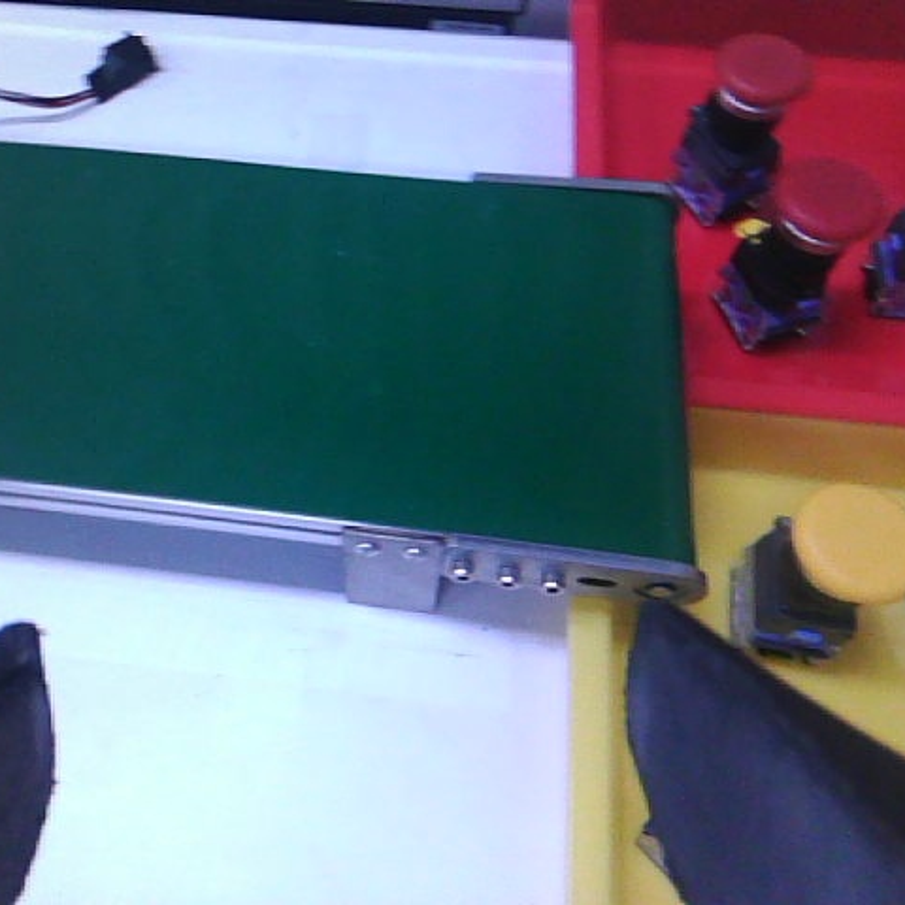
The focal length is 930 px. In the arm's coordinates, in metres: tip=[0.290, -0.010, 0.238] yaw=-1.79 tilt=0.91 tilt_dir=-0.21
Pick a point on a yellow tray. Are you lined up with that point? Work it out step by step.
Yellow tray: at (734, 444)
Going straight down, the gripper lands at: (371, 884)
Offset right in the picture: about 0.149 m
Offset up in the picture: about 0.151 m
Picture right, in the arm's axes = (cos(yaw), sin(yaw)) = (cos(-1.79), sin(-1.79)) = (-0.217, -0.976)
Picture up, in the arm's axes = (-sin(yaw), cos(yaw)) = (0.976, -0.217)
Move = offset right * picture right + offset up * picture up = 0.149 * (-0.217, -0.976) + 0.151 * (0.976, -0.217) = (0.115, -0.178) m
New position = tip + move = (0.290, -0.010) + (0.115, -0.178) = (0.405, -0.188) m
Length of the move = sqrt(0.115^2 + (-0.178)^2) = 0.212 m
Lined up (within 0.02 m)? 0.212 >= 0.02, so no
